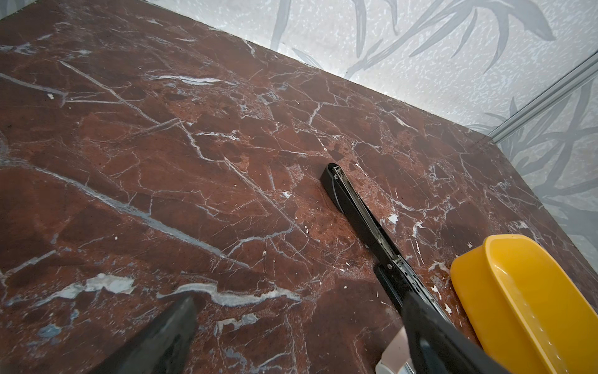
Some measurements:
Give me the in-plane correction for aiming the gripper at the yellow bin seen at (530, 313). [cm] Positive means right and up.
=> (35.9, -21.9)
